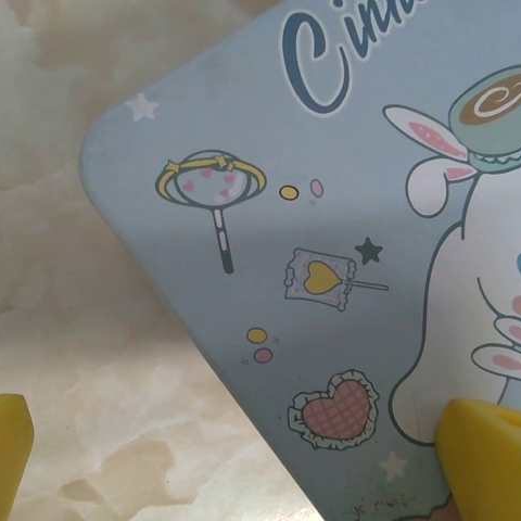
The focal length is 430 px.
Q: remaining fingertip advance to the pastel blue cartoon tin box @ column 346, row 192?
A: Around 0.019 m
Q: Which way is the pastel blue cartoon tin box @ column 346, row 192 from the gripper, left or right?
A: Right
